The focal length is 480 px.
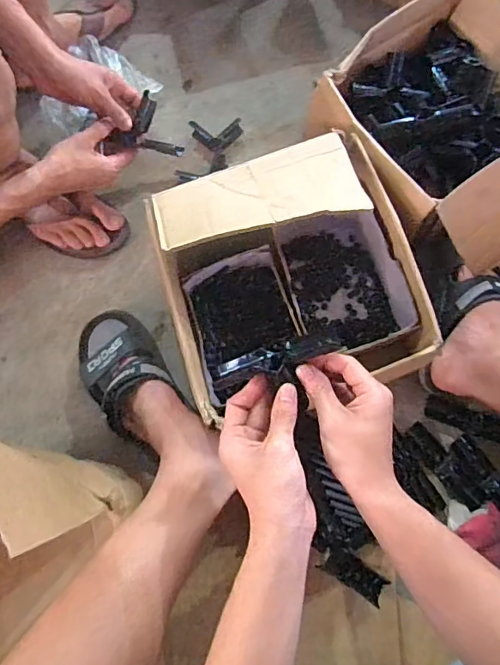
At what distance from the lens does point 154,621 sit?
0.493 m

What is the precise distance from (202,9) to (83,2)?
0.214m

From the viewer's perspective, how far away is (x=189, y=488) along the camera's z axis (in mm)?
559

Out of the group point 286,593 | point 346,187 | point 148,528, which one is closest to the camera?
point 286,593

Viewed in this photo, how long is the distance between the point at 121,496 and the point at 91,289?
32.6 cm

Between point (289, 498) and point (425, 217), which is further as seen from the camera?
point (425, 217)

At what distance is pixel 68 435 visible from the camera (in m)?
0.713

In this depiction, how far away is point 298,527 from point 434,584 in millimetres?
120

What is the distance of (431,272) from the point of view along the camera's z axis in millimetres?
645

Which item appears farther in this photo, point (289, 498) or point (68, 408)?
point (68, 408)

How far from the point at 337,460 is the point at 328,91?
0.513 meters

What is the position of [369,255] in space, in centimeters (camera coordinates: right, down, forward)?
(18.0, -11.7, 70.3)

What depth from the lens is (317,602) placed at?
618mm

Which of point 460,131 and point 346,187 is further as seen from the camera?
point 460,131

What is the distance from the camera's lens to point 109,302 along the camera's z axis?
750 mm

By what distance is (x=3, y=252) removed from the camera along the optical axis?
2.635 ft

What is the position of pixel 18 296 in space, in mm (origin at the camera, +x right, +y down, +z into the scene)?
(-355, -60, 772)

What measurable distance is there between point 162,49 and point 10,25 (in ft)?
1.094

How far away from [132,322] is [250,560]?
0.405 m

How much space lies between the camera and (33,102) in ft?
2.554

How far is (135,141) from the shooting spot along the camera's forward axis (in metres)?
0.711

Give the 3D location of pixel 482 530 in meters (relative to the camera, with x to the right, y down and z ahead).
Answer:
(0.289, 0.243, 0.598)

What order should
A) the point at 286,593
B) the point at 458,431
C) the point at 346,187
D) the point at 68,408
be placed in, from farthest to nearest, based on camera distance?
the point at 68,408, the point at 458,431, the point at 346,187, the point at 286,593
